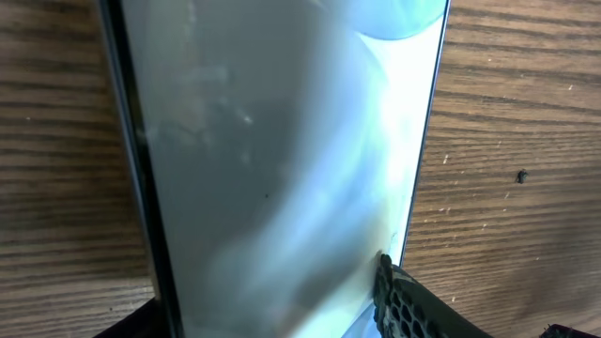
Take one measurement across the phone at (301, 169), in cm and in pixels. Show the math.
Actual size ≈ 8.3 cm
Opposite edges: (130, 169), (418, 169)
Size in the image = 418 - 130 = 288 px
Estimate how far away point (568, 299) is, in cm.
15.6
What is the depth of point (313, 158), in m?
0.082
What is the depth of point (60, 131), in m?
0.071
